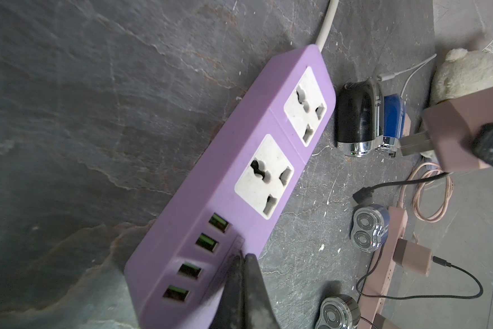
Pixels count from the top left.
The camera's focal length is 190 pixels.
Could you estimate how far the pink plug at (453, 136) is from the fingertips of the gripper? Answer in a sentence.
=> The distance separating the pink plug at (453, 136) from the fingertips is 12.9 centimetres.
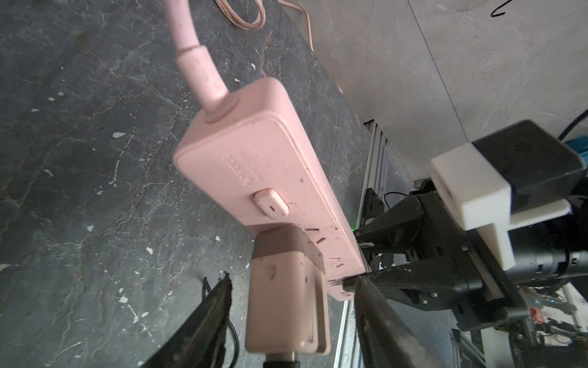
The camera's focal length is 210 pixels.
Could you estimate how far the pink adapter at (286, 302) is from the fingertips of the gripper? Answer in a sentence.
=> The distance separating the pink adapter at (286, 302) from the fingertips is 2.1 centimetres.
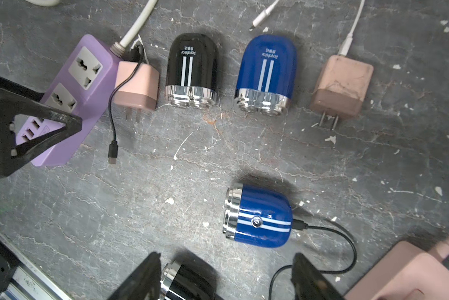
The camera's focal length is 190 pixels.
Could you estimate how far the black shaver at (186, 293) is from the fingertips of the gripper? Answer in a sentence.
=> The distance separating the black shaver at (186, 293) from the fingertips is 14.9 centimetres.
